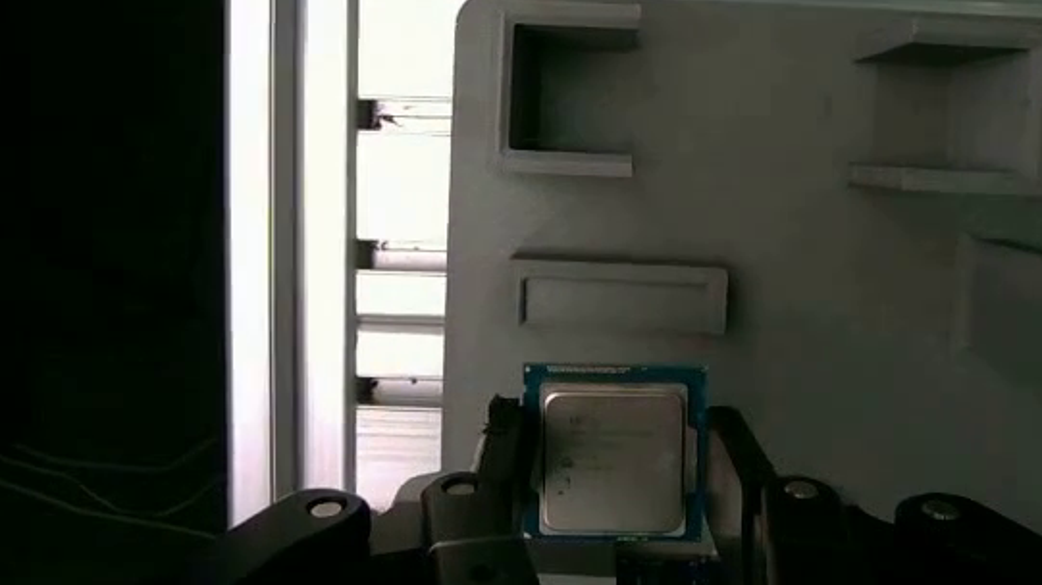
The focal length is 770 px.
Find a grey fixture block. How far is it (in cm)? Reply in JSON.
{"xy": [963, 89], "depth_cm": 19.9}
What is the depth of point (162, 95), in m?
1.046
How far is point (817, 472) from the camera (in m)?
0.215
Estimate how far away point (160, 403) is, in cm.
108.0
